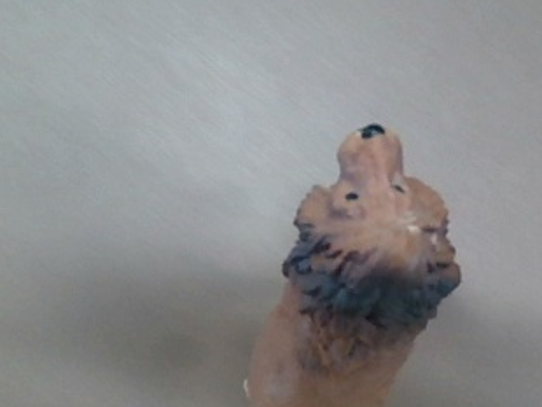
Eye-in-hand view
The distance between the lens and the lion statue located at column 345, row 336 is 4.7 inches.
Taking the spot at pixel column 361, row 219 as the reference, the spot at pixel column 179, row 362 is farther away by 4.1 inches.
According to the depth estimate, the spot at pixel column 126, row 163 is 8.5 inches from the camera.
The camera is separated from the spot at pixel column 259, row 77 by 8.5 inches.
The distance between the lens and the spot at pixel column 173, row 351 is 8.5 inches.
